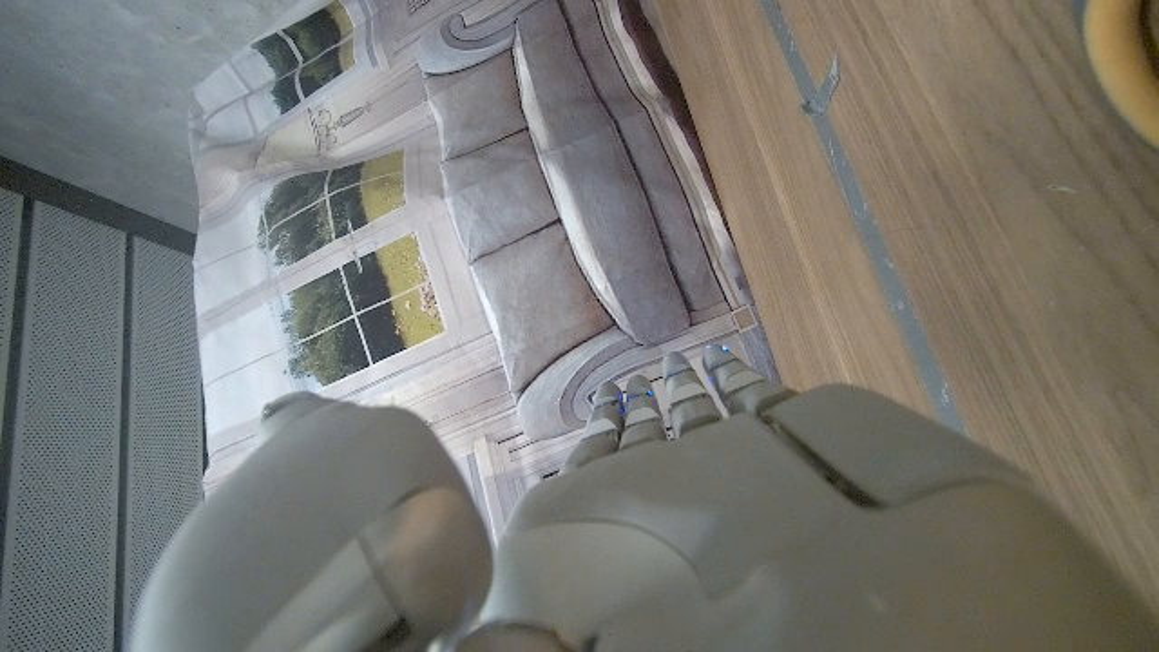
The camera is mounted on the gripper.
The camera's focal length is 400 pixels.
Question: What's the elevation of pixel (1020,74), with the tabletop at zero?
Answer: ~0.0 centimetres

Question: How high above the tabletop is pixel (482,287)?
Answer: ~36.3 centimetres

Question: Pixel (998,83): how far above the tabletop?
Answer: ~0.0 centimetres

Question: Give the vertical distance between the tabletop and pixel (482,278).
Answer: ~35.9 centimetres

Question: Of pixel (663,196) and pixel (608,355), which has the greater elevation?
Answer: Pixel (608,355)

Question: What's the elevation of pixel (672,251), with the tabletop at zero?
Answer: ~8.0 centimetres

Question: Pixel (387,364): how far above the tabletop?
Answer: ~54.0 centimetres

